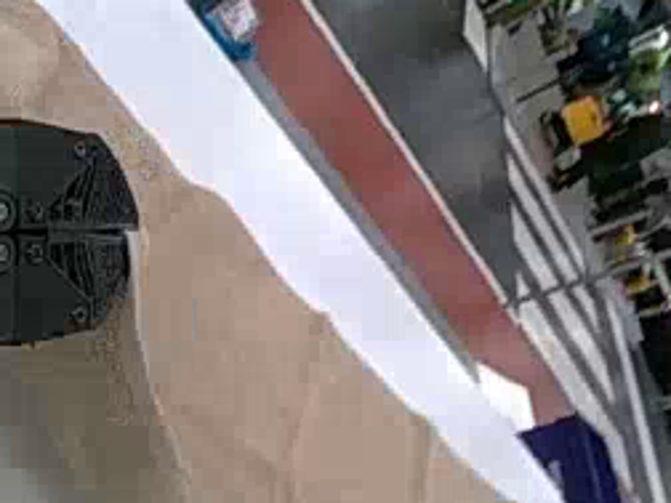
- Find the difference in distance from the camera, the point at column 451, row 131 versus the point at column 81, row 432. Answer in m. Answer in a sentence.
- The depth gap between the point at column 81, row 432 and the farther point at column 451, row 131 is 4.13 m.
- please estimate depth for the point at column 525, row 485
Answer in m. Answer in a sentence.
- Measured from the camera, the point at column 525, row 485 is 0.84 m away.
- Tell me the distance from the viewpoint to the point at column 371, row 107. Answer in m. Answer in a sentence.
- In camera coordinates, the point at column 371, row 107 has a depth of 3.21 m.
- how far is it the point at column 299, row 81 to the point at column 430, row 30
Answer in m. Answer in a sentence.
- distance from the point at column 299, row 81 to the point at column 430, row 30 is roughly 3.00 m
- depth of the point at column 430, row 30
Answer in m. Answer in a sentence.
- The scene depth at the point at column 430, row 30 is 5.13 m.
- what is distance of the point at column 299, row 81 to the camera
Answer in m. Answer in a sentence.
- The point at column 299, row 81 lies at roughly 2.59 m from the camera.
